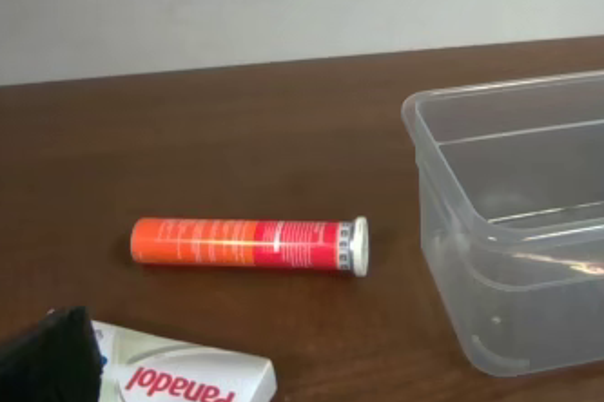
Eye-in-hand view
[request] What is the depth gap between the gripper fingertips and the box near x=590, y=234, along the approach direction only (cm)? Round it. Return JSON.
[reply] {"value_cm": 13}
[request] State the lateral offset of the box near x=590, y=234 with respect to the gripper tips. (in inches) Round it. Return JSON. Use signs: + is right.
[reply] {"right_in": 3}
